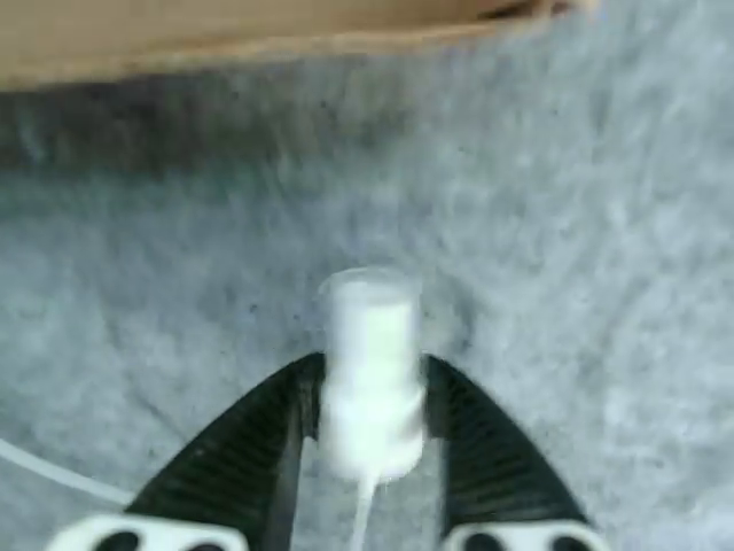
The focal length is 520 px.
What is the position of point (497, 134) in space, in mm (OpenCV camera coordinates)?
(25, -30, 111)

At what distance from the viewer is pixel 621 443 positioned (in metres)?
0.14

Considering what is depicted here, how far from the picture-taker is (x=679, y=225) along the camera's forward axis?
0.12 meters

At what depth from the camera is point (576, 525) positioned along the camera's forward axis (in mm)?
78

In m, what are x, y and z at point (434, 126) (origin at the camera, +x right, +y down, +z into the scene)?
(0.012, -0.032, 0.110)

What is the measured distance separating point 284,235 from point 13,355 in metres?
0.08

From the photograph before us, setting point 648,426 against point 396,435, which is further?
point 648,426

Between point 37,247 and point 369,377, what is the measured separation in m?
0.09

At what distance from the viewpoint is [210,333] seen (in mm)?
132

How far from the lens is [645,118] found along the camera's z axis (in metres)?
0.11

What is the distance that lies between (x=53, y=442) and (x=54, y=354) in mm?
30

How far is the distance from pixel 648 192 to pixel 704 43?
31 mm

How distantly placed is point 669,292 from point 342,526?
4.39 inches

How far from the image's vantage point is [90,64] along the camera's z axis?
0.350 feet

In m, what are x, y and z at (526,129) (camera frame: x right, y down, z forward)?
(0.031, -0.031, 0.110)

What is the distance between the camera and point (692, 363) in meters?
0.13

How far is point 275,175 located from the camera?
11.6 centimetres

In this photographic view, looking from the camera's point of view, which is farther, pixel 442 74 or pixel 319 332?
pixel 319 332

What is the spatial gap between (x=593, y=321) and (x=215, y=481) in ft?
0.30

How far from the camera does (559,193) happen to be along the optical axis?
11.5cm
